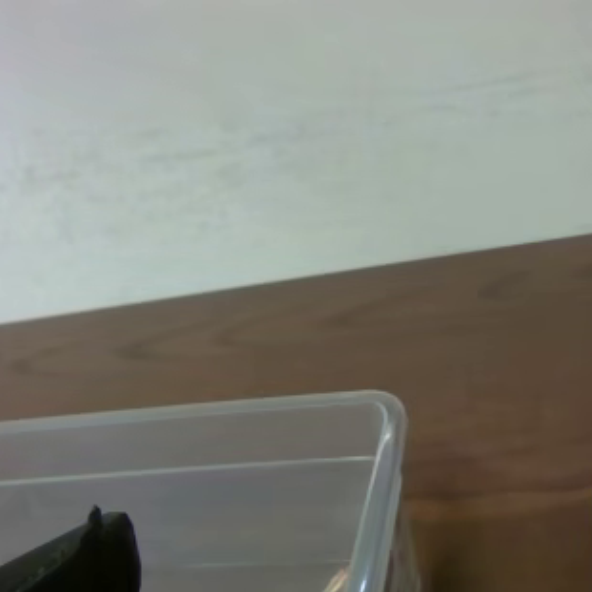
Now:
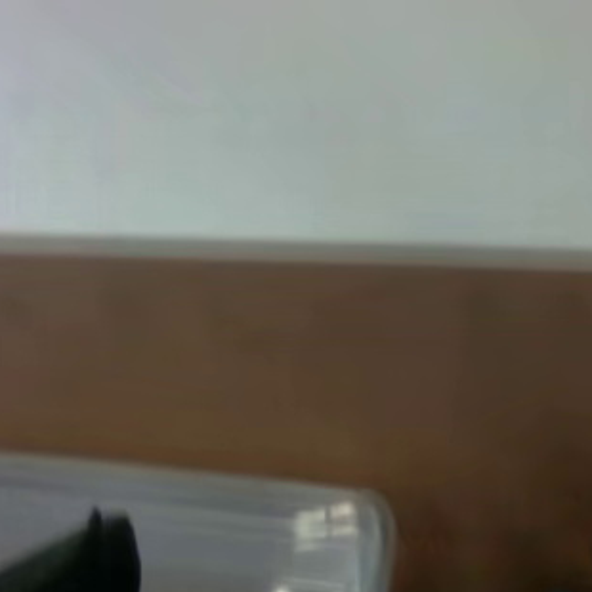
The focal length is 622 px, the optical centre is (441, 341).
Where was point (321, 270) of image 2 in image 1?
[341, 285]
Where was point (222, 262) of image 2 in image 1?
[242, 295]
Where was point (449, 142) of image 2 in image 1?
[450, 127]
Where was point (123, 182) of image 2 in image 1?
[141, 227]
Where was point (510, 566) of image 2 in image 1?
[574, 503]
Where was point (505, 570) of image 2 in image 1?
[567, 507]
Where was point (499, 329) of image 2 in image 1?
[530, 302]
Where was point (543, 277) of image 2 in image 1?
[571, 256]
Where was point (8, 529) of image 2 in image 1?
[1, 525]
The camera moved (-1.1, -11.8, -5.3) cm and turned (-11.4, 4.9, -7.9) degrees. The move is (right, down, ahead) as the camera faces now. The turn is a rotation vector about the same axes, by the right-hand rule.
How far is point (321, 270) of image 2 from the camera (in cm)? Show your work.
Same point in image 1: (341, 285)
Lens distortion: small
With the camera's turn undone = (341, 285) rotated by (11.4, -4.9, 7.9) degrees = (298, 136)
Parallax in y = 136 - 270 = -134 px
Pixels from centre = 136 - 341 = -205 px
Depth = (focal length · move down - pixels from centre · move ahead) / parallax = (622 · (-11.8) - (-205) · (-5.3)) / (-134) = (-7339.6 - 1086.5) / (-134) = -8426.1 / (-134) = 62.9 cm
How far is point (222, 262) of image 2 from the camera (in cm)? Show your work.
Same point in image 1: (242, 295)
Lens distortion: small
With the camera's turn undone = (242, 295) rotated by (11.4, -4.9, 7.9) degrees = (190, 130)
Parallax in y = 130 - 262 = -132 px
Pixels from centre = 130 - 341 = -211 px
Depth = (focal length · move down - pixels from centre · move ahead) / parallax = (622 · (-11.8) - (-211) · (-5.3)) / (-132) = (-7339.6 - 1118.3) / (-132) = -8457.9 / (-132) = 64.1 cm
